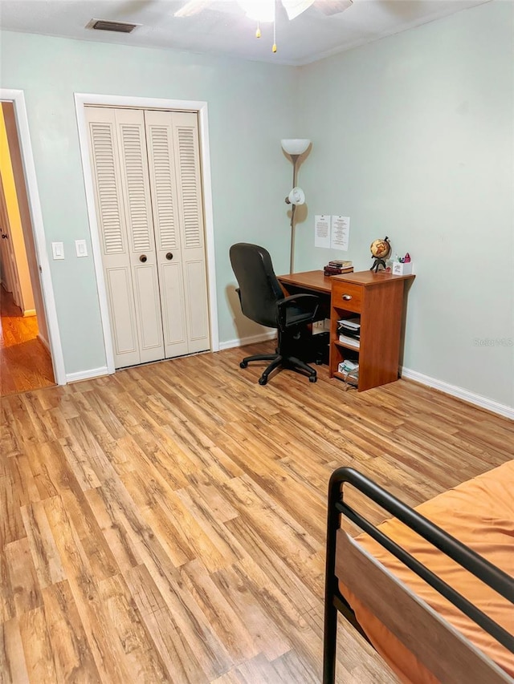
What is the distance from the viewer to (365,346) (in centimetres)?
344

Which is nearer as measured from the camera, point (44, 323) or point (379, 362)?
point (379, 362)

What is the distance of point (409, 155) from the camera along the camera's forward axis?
3402mm

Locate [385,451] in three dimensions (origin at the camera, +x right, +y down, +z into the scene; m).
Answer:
(0.74, 0.64, 2.74)

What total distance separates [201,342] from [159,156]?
1647 mm

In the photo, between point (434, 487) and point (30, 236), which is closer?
point (434, 487)

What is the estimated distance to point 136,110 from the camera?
3.65 metres

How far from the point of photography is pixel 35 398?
3549 millimetres

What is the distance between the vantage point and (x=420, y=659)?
1019 millimetres

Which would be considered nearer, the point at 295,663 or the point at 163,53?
the point at 295,663

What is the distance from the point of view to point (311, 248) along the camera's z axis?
14.8 ft

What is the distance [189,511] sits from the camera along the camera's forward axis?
2.27 m

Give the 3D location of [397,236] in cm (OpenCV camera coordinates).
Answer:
(107, -81, 361)

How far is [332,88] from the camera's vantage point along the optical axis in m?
3.94

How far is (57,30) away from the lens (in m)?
3.08

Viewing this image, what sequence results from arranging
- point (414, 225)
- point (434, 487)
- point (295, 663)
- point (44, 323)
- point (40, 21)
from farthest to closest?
1. point (44, 323)
2. point (414, 225)
3. point (40, 21)
4. point (434, 487)
5. point (295, 663)

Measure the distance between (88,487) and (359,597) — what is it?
1706mm

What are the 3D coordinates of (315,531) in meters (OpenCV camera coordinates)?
(0.26, 0.85, 2.11)

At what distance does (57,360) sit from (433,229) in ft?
9.80

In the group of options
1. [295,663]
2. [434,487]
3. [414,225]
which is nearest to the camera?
[295,663]

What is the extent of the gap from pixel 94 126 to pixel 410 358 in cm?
298

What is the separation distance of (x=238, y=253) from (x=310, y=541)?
83.9 inches

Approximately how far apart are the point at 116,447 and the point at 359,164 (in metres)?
2.83
